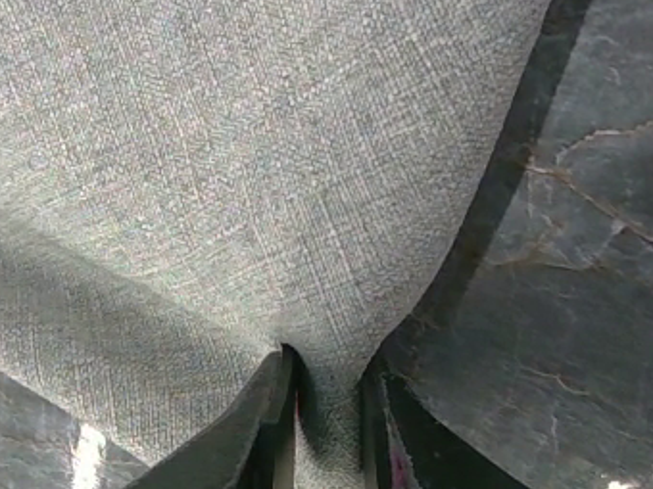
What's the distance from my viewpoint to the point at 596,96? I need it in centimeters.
about 11.9 cm

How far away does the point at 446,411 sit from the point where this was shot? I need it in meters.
about 0.147 m

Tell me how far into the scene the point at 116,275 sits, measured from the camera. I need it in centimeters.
about 16.8 cm

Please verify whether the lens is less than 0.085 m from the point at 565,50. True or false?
false

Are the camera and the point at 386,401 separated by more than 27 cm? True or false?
false

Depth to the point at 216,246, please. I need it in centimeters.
about 15.5 cm

